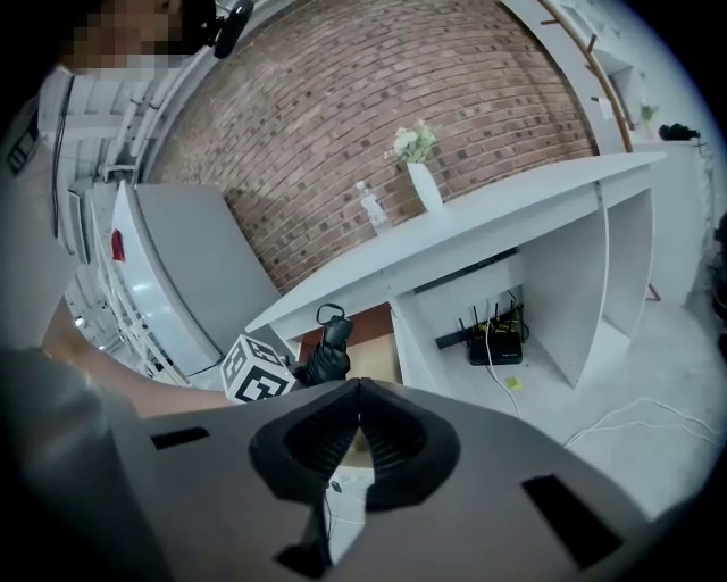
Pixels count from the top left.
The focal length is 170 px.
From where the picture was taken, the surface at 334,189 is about 0.719 m away.
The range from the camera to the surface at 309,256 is 0.875 m.
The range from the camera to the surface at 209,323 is 0.502 m.
